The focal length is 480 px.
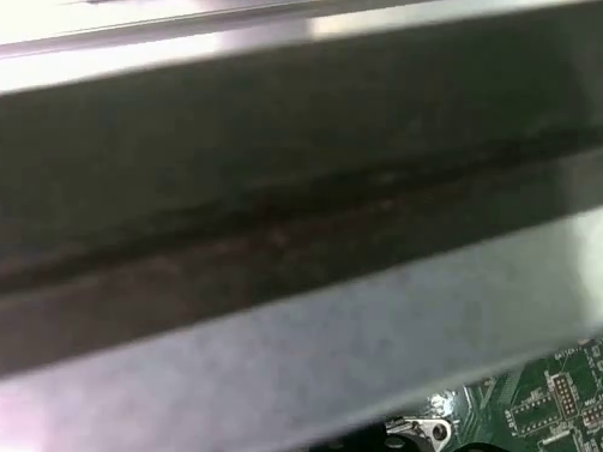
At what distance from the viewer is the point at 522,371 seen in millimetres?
178

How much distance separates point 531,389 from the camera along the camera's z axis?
178 millimetres

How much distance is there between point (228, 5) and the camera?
214 mm

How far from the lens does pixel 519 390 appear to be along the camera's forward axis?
177mm

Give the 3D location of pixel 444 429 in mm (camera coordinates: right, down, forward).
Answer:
(52, 74, 170)

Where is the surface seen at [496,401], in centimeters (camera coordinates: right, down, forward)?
(7.4, 6.6, 17.5)

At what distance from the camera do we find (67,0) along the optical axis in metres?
0.20

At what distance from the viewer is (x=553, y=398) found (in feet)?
0.58

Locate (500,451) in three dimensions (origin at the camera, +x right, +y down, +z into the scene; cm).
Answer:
(4.5, 5.1, 10.5)

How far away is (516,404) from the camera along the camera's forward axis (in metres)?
0.18

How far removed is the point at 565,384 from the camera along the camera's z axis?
18.0 centimetres

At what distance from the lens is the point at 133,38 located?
0.674 feet
